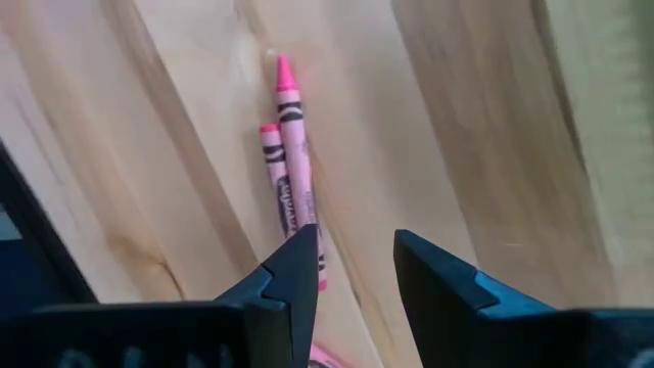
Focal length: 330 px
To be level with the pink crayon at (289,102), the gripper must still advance 3 cm.
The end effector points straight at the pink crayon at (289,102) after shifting 3 cm to the left and 4 cm up.
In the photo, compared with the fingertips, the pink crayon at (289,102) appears higher.
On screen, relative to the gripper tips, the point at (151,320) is lower.
